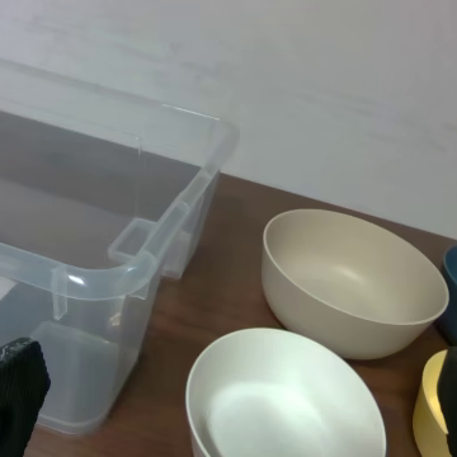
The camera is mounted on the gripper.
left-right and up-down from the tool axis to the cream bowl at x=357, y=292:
12.2 centimeters right; 16.6 centimeters down.
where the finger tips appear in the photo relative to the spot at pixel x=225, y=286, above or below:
Below.
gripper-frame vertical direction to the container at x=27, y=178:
Down.
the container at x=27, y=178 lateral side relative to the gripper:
Left.
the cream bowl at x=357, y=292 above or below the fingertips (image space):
Above.
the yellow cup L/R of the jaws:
Right.
